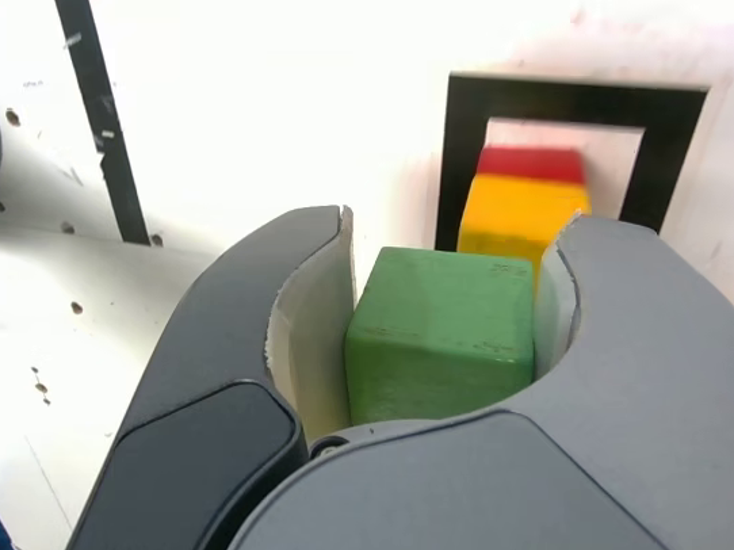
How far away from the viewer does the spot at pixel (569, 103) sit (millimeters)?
Maybe 214 mm.
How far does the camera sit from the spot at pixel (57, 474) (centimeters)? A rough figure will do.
It's 51 cm away.
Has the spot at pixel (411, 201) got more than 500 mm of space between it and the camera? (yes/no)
no
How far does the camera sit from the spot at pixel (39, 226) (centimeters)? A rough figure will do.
It's roughly 33 cm from the lens.
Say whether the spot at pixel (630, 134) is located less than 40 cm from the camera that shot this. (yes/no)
yes
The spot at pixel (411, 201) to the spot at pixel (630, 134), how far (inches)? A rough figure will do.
About 4 in, straight-line.
